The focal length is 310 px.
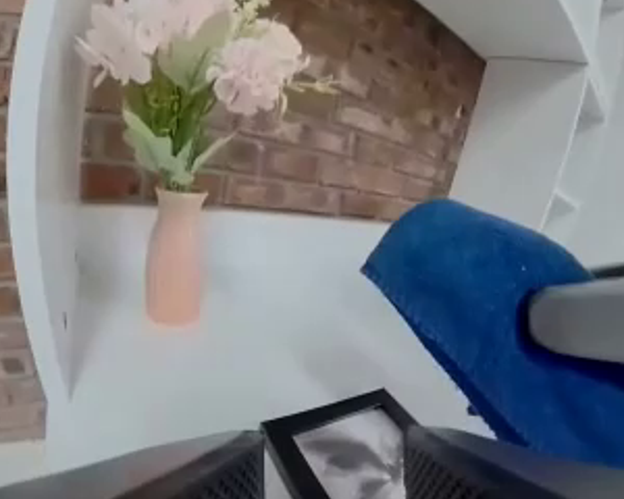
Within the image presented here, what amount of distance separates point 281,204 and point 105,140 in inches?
11.78

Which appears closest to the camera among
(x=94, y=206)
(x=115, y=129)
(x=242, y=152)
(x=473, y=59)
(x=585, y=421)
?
(x=585, y=421)

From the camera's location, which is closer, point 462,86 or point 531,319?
point 531,319

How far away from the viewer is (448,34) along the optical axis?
2.008ft

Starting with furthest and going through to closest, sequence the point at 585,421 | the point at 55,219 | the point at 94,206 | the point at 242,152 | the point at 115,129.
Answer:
the point at 242,152 → the point at 115,129 → the point at 94,206 → the point at 55,219 → the point at 585,421

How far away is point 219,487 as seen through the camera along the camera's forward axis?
67 millimetres

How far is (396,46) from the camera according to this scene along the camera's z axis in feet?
1.84

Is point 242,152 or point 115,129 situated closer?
point 115,129

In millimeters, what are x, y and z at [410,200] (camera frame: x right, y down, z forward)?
(241, -122, 746)

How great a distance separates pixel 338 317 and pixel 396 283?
252mm

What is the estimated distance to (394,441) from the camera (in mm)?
195

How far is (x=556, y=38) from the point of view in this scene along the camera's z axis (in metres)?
0.40

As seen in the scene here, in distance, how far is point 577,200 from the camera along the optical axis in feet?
2.04

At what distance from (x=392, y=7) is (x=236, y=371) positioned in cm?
66.9

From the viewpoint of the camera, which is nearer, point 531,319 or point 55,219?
point 531,319

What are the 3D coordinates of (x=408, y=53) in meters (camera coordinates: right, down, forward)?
(0.194, -0.411, 0.579)

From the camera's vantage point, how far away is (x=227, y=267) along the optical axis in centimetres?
44.6

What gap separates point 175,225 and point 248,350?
13.0 cm

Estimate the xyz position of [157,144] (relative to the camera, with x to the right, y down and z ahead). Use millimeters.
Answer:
(-99, -68, 188)

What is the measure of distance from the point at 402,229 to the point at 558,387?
0.09 m

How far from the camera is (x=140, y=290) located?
335mm

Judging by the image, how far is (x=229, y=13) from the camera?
16.9 centimetres

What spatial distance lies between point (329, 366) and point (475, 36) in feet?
2.17
